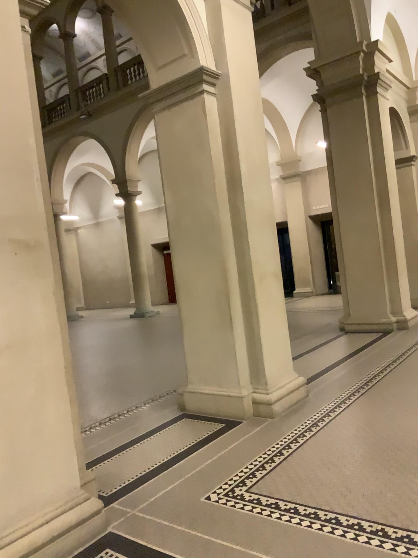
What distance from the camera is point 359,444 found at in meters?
3.37

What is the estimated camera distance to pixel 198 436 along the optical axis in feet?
12.9

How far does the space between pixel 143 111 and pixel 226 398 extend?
9.81 feet

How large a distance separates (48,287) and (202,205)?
6.92 ft

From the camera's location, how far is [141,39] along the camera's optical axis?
444 cm

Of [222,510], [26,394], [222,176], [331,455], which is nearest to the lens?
[26,394]

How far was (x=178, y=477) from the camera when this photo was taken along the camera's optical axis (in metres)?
3.19

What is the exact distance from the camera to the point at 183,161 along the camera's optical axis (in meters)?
4.48

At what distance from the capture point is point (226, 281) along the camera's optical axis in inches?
172

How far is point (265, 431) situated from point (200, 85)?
10.4ft

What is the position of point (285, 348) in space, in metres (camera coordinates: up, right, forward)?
(-0.76, 0.78, 4.66)

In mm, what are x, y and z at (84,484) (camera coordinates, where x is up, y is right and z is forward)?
(-1378, -805, 3035)

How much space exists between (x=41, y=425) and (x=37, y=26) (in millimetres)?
2406

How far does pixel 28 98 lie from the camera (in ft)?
8.59

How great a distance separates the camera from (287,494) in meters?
2.78

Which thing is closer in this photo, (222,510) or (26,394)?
(26,394)

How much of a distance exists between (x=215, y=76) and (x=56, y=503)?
3719 mm

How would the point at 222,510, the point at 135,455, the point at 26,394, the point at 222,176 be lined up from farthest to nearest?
the point at 222,176 → the point at 135,455 → the point at 222,510 → the point at 26,394

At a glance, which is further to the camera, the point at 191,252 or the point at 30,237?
the point at 191,252

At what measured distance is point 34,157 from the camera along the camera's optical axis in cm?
265

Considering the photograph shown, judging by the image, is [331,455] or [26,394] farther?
[331,455]

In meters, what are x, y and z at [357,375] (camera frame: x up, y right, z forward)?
(-1.10, 1.60, 4.99)

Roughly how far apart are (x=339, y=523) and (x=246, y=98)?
144 inches
